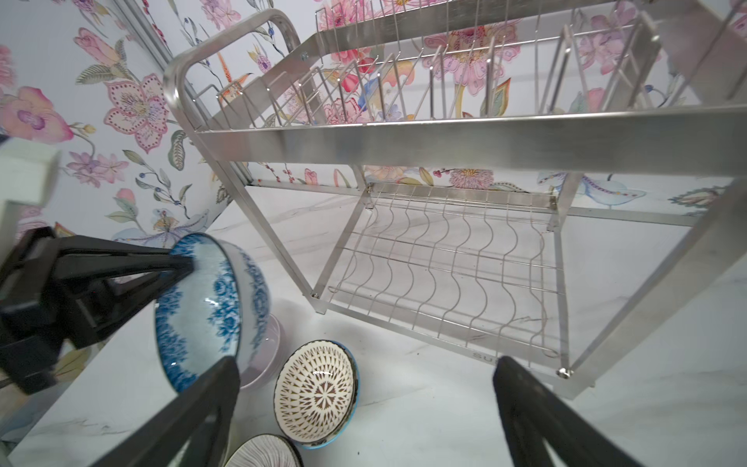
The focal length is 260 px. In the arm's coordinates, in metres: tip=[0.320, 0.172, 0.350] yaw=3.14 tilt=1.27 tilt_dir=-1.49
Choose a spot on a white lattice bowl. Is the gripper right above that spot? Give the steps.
White lattice bowl: at (317, 380)
Spot straight below the gripper: (428, 463)
Gap right in the picture ≈ -0.149 m
Gap up in the picture ≈ 0.093 m
Picture right, in the arm's axes = (cos(yaw), sin(yaw)) = (cos(3.14), sin(3.14)) = (-1.000, 0.002)
Picture up, in the arm's axes = (-sin(yaw), cos(yaw)) = (-0.002, -1.000)
Move = gap right × picture right + gap up × picture up = -0.149 × (-1.000, 0.002) + 0.093 × (-0.002, -1.000) = (0.149, -0.093) m
New position = tip + move = (0.320, 0.172) + (0.149, -0.093) = (0.469, 0.079) m
Distance to move = √(0.149² + (-0.093)²) = 0.176 m
Lined up (within 0.02 m)? 0.176 ≥ 0.02, so no
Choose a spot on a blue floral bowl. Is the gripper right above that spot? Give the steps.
Blue floral bowl: at (214, 310)
Spot straight below the gripper: (428, 463)
Gap right in the picture ≈ -0.165 m
Gap up in the picture ≈ 0.089 m
Picture right, in the arm's axes = (cos(yaw), sin(yaw)) = (cos(3.14), sin(3.14)) = (-1.000, 0.002)
Picture up, in the arm's axes = (-sin(yaw), cos(yaw)) = (-0.002, -1.000)
Move = gap right × picture right + gap up × picture up = -0.165 × (-1.000, 0.002) + 0.089 × (-0.002, -1.000) = (0.165, -0.089) m
New position = tip + move = (0.320, 0.172) + (0.165, -0.089) = (0.485, 0.083) m
Distance to move = √(0.165² + (-0.089)²) = 0.187 m
Lined up (within 0.02 m)? 0.187 ≥ 0.02, so no
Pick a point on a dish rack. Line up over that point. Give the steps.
Dish rack: at (444, 265)
Spot straight below the gripper: (428, 463)
Gap right in the picture ≈ 0.080 m
Gap up in the picture ≈ 0.263 m
Picture right, in the arm's axes = (cos(yaw), sin(yaw)) = (cos(3.14), sin(3.14)) = (-1.000, 0.002)
Picture up, in the arm's axes = (-sin(yaw), cos(yaw)) = (-0.002, -1.000)
Move = gap right × picture right + gap up × picture up = 0.080 × (-1.000, 0.002) + 0.263 × (-0.002, -1.000) = (-0.081, -0.263) m
New position = tip + move = (0.320, 0.172) + (-0.081, -0.263) = (0.239, -0.091) m
Distance to move = √((-0.081)² + (-0.263)²) = 0.275 m
Lined up before moving (within 0.02 m)? 0.275 ≥ 0.02, so no
